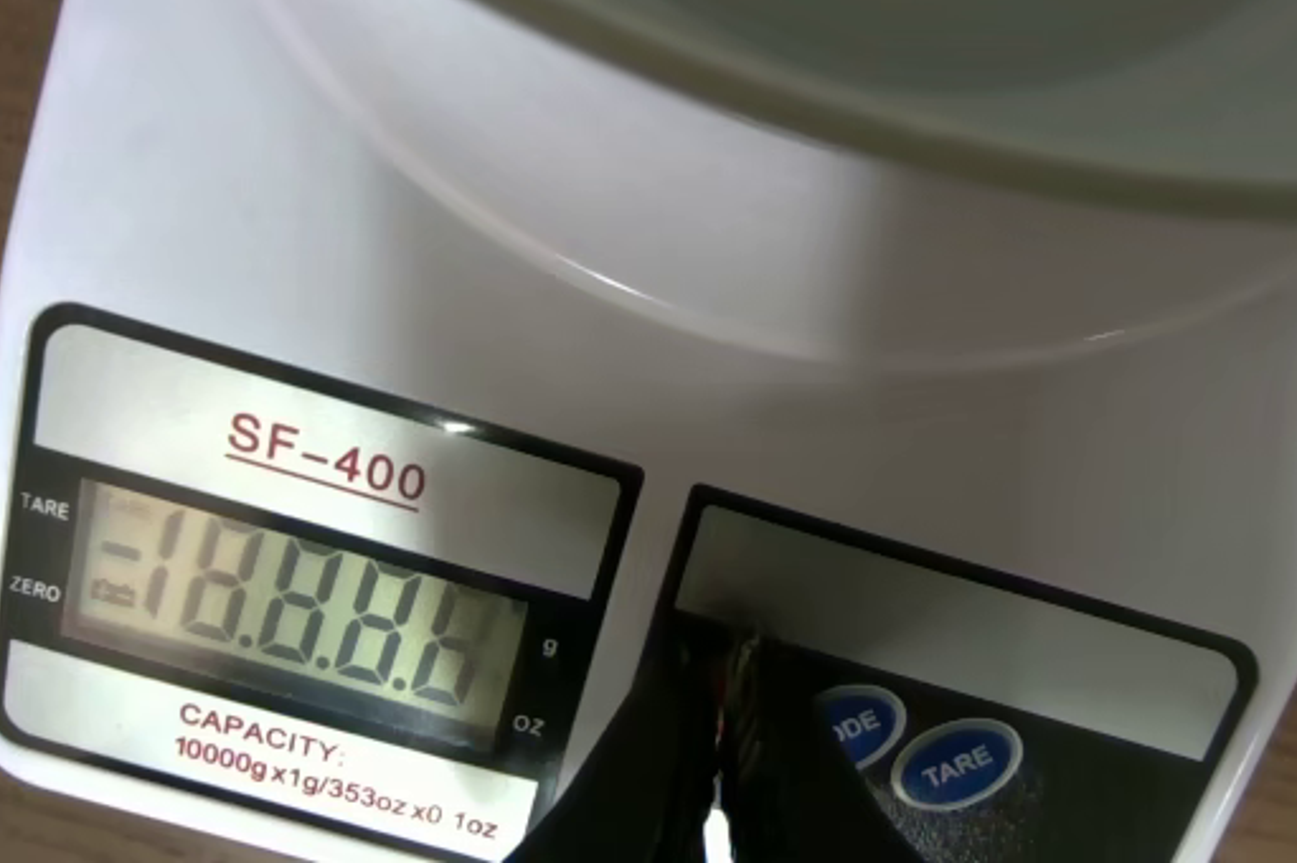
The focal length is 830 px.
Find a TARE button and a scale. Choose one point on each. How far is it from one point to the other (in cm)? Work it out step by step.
TARE button: at (958, 762), depth ~ 9.6 cm
Scale: at (501, 379), depth ~ 8.9 cm
Offset in the image plane ~ 6.8 cm
Depth offset = 9.6 - 8.9 = 0.7 cm
Straight-line distance = sqrt(offset in the image plane**2 + depth offset**2) = sqrt(6.8**2 + 0.7**2) = 6.8 cm
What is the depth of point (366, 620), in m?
0.095
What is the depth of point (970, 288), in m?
0.087
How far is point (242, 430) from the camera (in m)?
0.090
